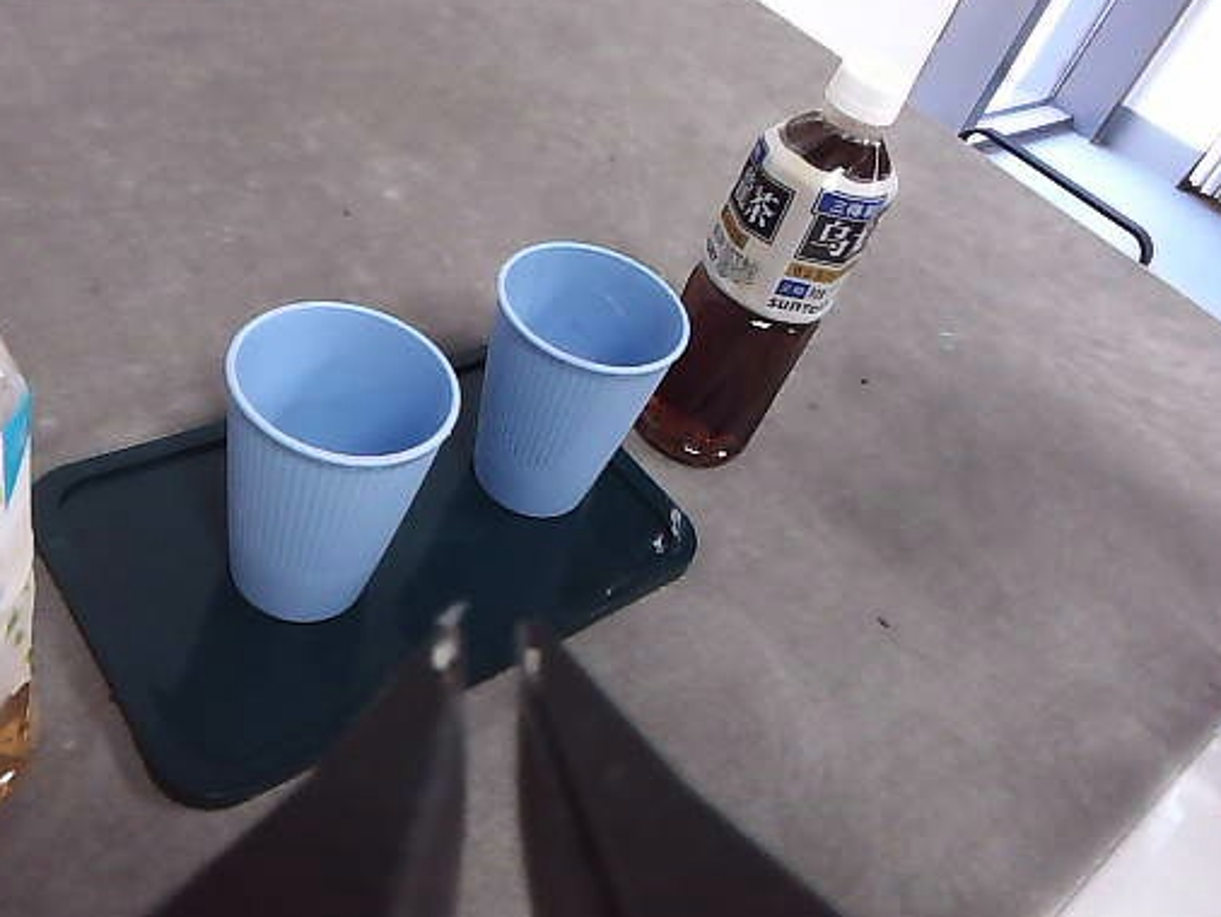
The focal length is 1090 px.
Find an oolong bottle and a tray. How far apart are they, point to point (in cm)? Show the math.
Oolong bottle: at (778, 273), depth ≈ 46.6 cm
Tray: at (162, 609), depth ≈ 42.4 cm
Gap across the image ≈ 28.3 cm
Depth gap = 46.6 − 42.4 = 4.2 cm
Total distance = √(gap across the image² + depth gap²) = √(28.3² + 4.2²) = 28.6 cm
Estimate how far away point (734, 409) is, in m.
0.537
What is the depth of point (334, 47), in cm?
79.5
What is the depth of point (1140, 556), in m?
0.617
